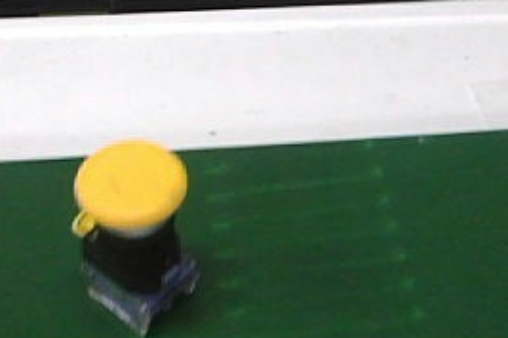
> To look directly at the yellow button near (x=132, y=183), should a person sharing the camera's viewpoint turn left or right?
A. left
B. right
A
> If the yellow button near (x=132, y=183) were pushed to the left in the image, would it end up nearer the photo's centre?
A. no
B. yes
A
